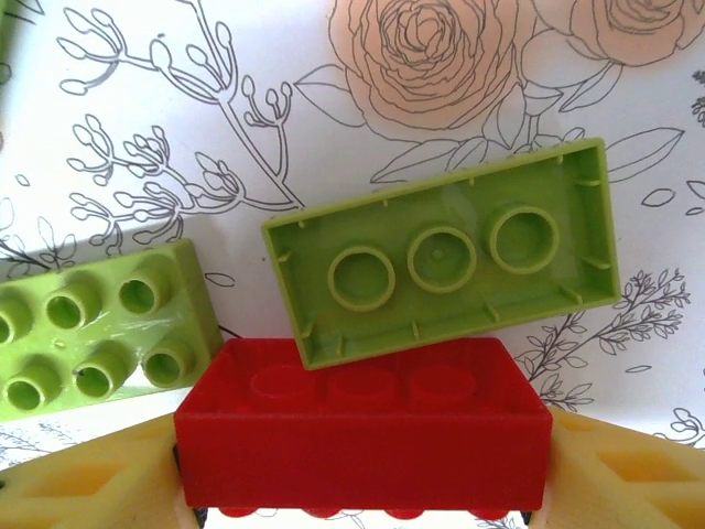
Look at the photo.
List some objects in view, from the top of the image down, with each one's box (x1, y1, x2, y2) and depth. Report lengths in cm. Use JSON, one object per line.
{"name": "green toy brick", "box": [262, 139, 620, 369], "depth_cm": 8.4}
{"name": "green toy brick", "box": [0, 239, 223, 421], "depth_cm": 9.1}

